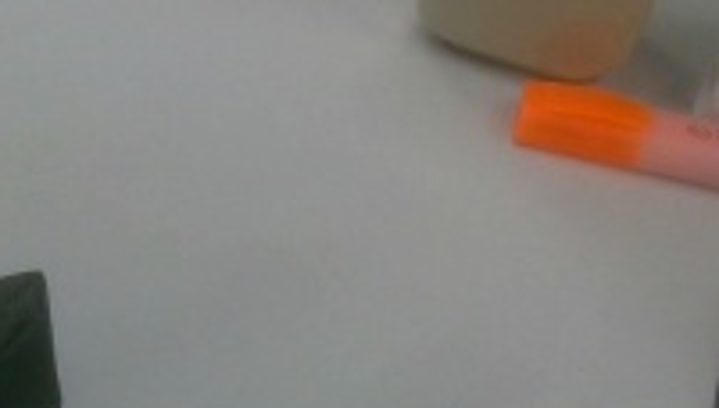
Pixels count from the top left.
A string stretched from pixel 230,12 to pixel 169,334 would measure 16.1 cm.
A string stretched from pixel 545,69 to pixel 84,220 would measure 17.0 cm.
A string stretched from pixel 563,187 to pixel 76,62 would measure 16.8 cm.
